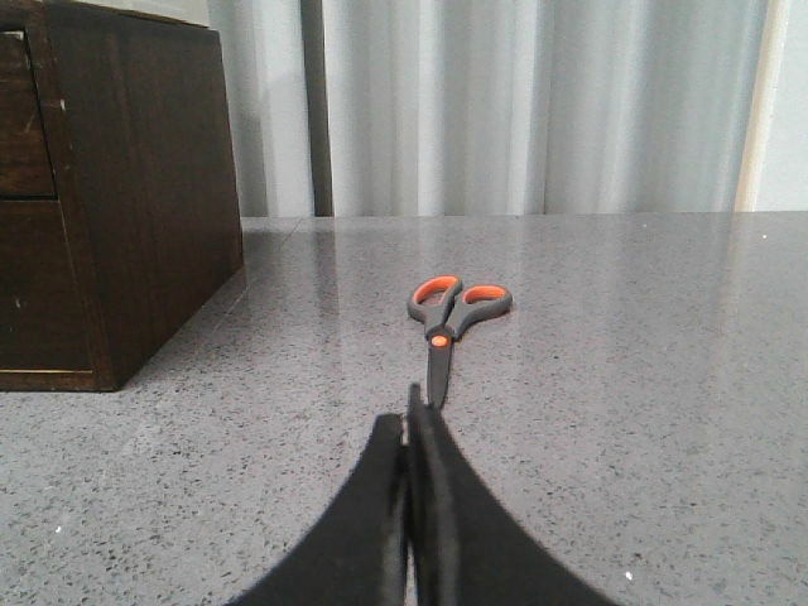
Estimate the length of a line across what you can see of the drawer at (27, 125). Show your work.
Physical span ≈ 6.9 cm
Edges: (27, 57), (27, 196)
Span in pixels = 196 - 57 = 139 px
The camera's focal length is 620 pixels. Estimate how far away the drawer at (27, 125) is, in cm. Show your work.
Depth = focal length · physical span / span in pixels = 620 · 6.9 / 139 = 30.8 cm
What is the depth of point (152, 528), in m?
0.258
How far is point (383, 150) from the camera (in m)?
0.763
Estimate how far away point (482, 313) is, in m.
0.459
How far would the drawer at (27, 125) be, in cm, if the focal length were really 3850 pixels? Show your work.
Depth = focal length · physical span / span in pixels = 3850 · 6.9 / 139 = 191.1 cm
